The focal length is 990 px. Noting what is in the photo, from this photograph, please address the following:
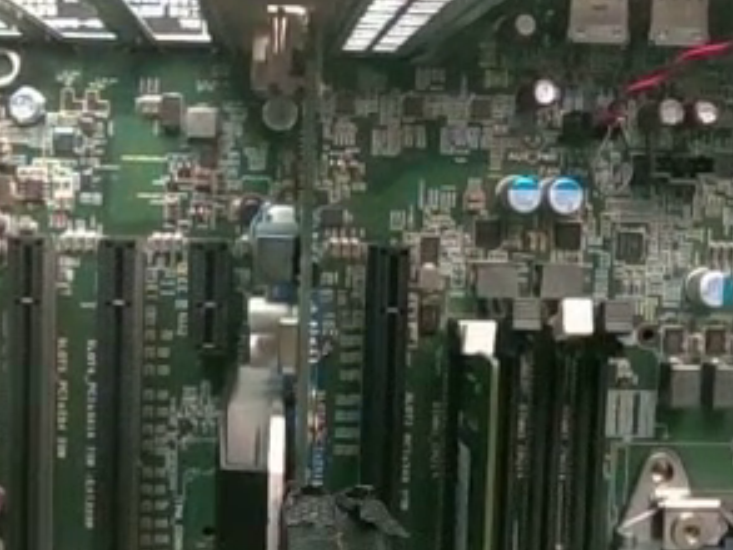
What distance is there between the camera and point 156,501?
0.760 feet

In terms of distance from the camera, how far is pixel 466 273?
234 millimetres

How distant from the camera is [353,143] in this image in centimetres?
22.8

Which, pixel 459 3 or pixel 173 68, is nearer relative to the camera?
pixel 459 3

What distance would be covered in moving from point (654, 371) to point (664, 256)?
27mm

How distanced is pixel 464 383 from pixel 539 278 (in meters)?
0.031

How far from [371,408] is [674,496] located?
0.076 m

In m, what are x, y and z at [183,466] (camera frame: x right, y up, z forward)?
(-0.043, -0.045, 0.232)

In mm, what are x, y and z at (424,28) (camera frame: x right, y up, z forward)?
(11, 46, 183)

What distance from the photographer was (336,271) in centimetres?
23.0

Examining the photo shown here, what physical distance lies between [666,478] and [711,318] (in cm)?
4.0

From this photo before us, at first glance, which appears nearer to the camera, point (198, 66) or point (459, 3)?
point (459, 3)

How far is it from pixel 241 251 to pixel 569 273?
0.250 feet

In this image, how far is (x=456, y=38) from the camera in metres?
0.228

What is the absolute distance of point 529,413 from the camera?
0.235 metres

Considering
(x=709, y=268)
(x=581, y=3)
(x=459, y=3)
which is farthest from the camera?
(x=709, y=268)

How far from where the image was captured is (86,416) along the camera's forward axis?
0.746 ft

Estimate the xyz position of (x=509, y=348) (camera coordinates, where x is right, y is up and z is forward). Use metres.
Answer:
(0.032, -0.016, 0.227)

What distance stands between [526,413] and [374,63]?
89mm

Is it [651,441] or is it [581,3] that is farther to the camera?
[651,441]

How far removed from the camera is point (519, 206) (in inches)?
8.91

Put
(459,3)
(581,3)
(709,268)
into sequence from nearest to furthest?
(459,3)
(581,3)
(709,268)

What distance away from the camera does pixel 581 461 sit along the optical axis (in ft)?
0.781
